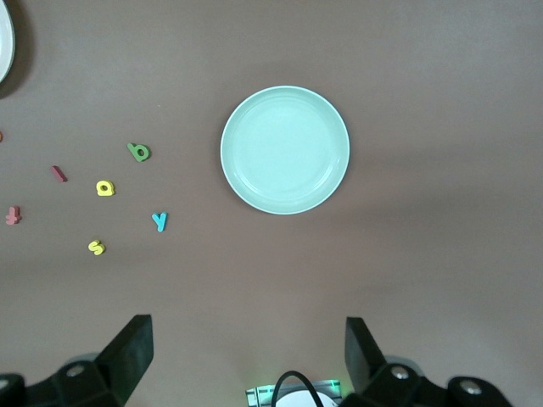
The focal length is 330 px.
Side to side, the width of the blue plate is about 19.8 cm.
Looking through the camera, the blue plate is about 51.9 cm away.
